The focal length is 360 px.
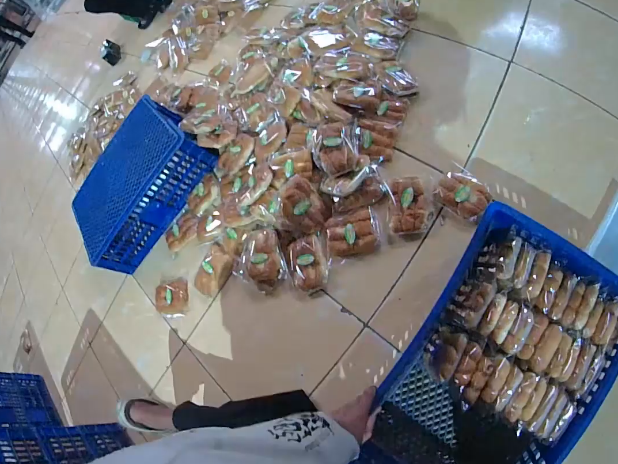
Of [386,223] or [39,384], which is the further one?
[39,384]

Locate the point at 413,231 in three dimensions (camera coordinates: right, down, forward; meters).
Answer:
(0.248, 0.000, 0.812)

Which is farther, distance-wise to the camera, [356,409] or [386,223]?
[386,223]

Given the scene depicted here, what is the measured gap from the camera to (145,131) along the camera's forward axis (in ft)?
3.500

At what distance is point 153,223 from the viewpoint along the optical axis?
1131 millimetres

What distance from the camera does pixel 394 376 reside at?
1.983ft

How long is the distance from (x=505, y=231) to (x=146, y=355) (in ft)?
3.767

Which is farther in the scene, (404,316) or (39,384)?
(39,384)

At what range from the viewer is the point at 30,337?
1.584 m

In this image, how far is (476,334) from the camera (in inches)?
23.65

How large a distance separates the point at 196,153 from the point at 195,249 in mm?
308

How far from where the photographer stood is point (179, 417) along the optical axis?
76.8cm

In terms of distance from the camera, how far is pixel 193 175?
44.35 inches

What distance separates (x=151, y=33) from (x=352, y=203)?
1.708m

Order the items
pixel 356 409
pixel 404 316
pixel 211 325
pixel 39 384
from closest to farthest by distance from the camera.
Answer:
pixel 356 409 < pixel 404 316 < pixel 211 325 < pixel 39 384

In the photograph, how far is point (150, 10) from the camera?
1.734 m

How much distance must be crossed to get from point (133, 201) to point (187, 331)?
463 millimetres

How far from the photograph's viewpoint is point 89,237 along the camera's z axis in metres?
1.112

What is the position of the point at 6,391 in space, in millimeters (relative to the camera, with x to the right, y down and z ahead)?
(-1522, 866, 1193)

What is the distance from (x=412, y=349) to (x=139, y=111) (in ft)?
3.863

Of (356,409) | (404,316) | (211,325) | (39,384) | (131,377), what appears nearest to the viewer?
(356,409)

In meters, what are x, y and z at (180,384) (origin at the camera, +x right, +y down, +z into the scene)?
(-0.393, 0.492, 1.002)

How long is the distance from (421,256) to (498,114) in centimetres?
43.5
